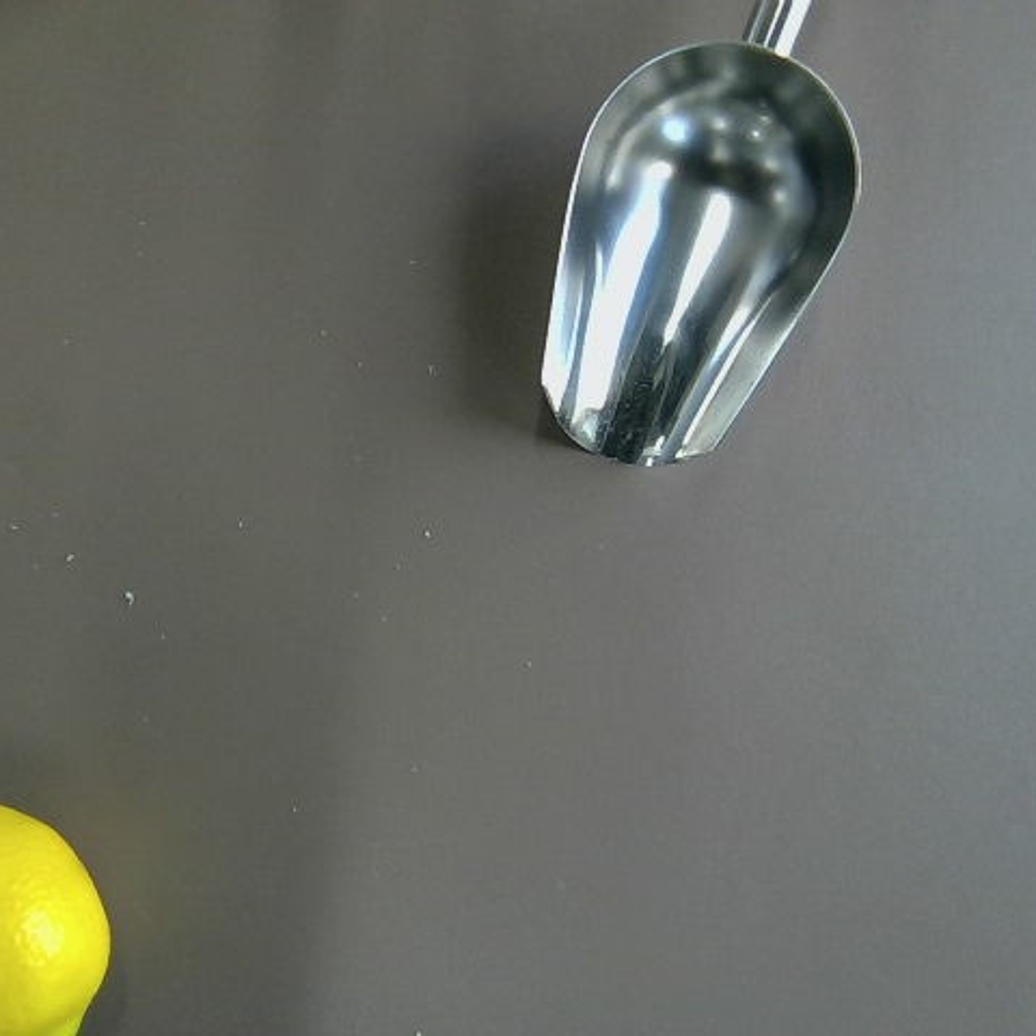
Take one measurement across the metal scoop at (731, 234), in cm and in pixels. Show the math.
Actual size ~ 9.5 cm
Endpoints: (570, 195), (830, 259)
Size in pixels = sqrt((830 - 570)**2 + (259 - 195)**2) = 268 px
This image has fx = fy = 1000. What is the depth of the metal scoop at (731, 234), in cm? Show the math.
Distance = focal length * actual size / size in pixels = 1000 * 9.5 / 268 = 35.4 cm
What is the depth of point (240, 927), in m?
0.363
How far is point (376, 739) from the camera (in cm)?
36.9
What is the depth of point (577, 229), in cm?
35.8
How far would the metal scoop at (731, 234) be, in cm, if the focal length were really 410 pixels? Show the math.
Distance = focal length * actual size / size in pixels = 410 * 9.5 / 268 = 14.5 cm
